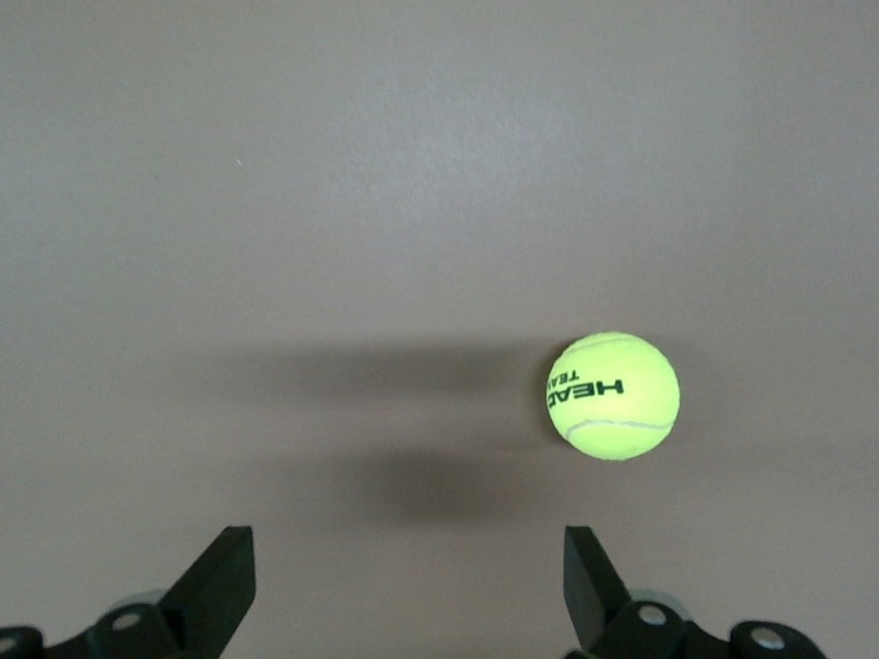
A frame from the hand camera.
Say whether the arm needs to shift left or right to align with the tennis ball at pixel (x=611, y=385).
right
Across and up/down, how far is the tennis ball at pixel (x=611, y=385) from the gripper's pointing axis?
right: 3.5 inches / up: 1.2 inches
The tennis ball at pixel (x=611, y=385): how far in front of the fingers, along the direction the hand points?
3.5 inches
